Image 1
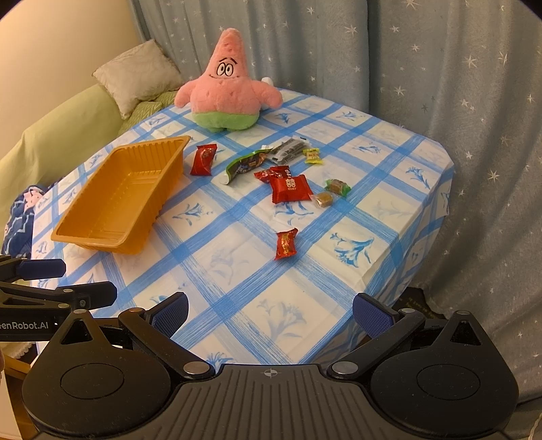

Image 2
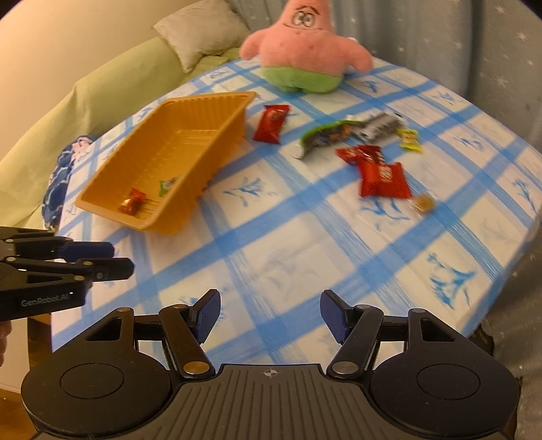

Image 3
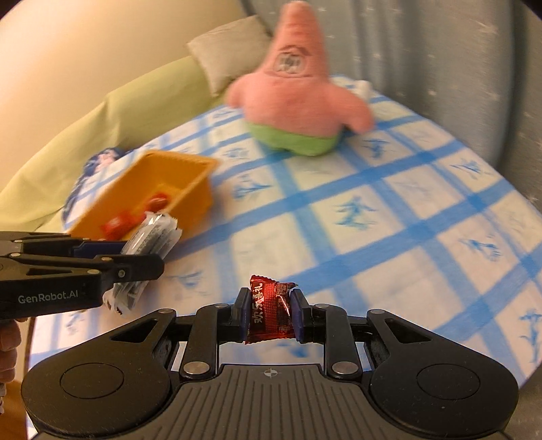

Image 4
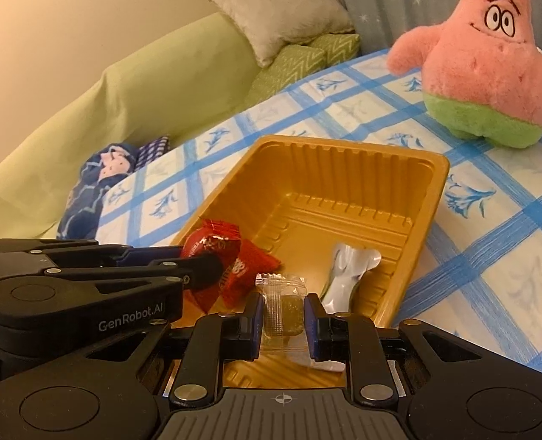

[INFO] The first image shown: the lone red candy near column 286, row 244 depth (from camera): 0.321 meters
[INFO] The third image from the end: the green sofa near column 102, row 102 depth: 1.028 meters
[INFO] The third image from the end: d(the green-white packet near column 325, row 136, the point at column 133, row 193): 0.297 meters
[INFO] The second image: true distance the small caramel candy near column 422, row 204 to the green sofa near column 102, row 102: 1.519 meters
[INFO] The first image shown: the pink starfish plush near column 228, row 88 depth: 0.460 meters
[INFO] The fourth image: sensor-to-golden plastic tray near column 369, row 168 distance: 0.293 meters
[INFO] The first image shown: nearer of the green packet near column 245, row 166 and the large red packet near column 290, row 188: the large red packet
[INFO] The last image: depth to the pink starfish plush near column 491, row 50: 0.217 meters
